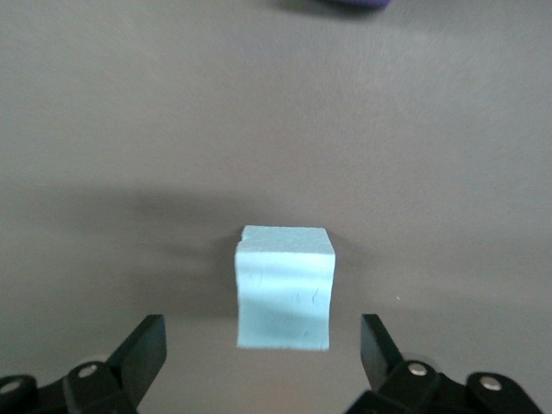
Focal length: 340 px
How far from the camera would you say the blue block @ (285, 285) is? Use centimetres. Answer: Around 19.3 centimetres.
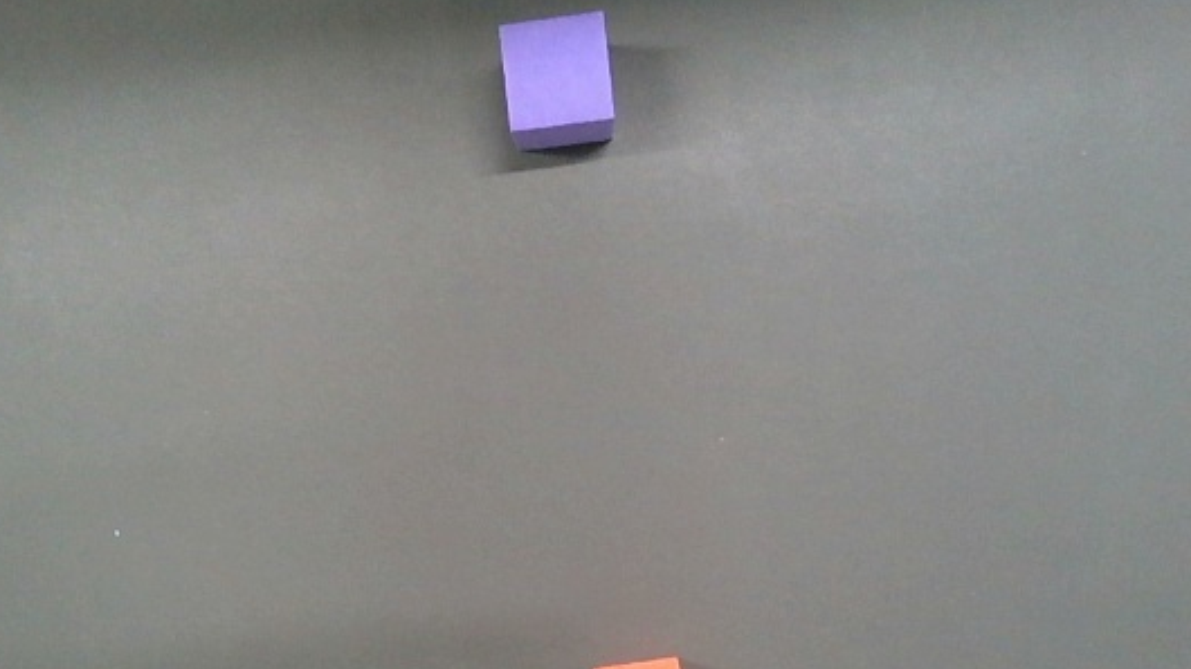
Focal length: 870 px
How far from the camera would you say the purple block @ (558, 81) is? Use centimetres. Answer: Around 51.5 centimetres.
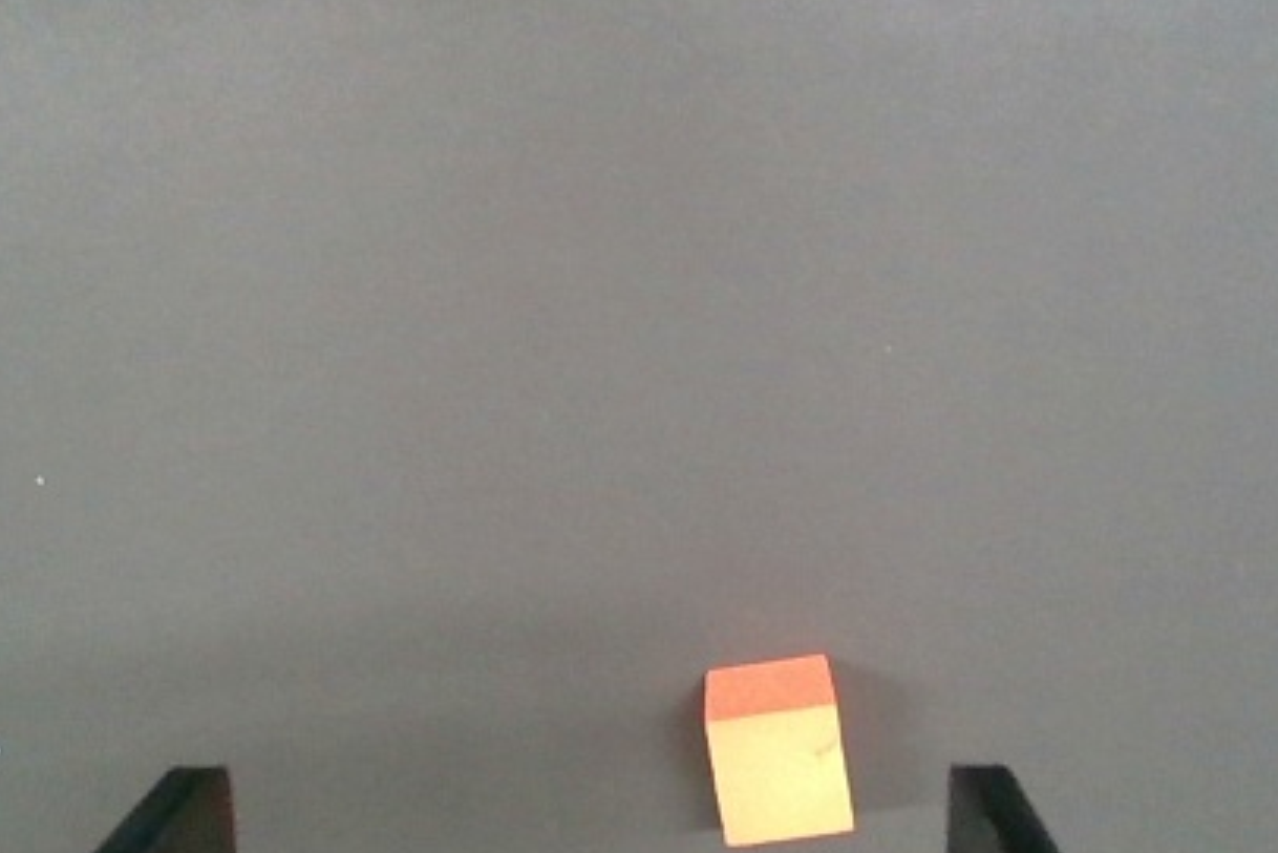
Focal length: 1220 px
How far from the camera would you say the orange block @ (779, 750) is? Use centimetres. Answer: Around 57.7 centimetres.
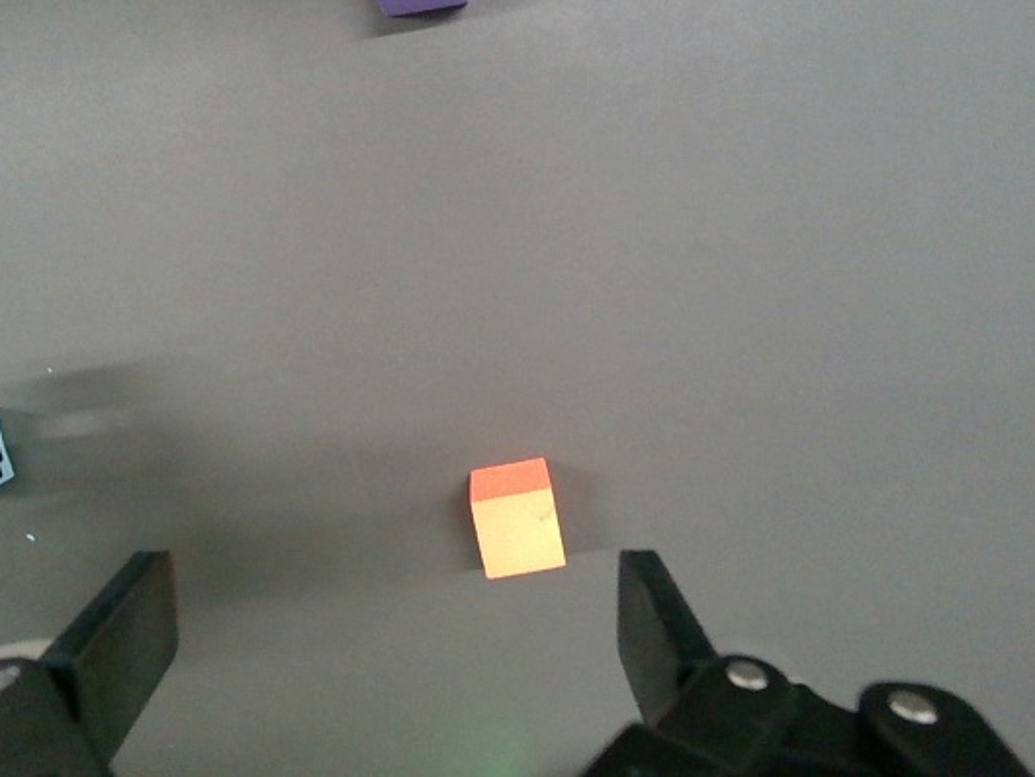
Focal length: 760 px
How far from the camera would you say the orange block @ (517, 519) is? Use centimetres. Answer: Around 57.7 centimetres.
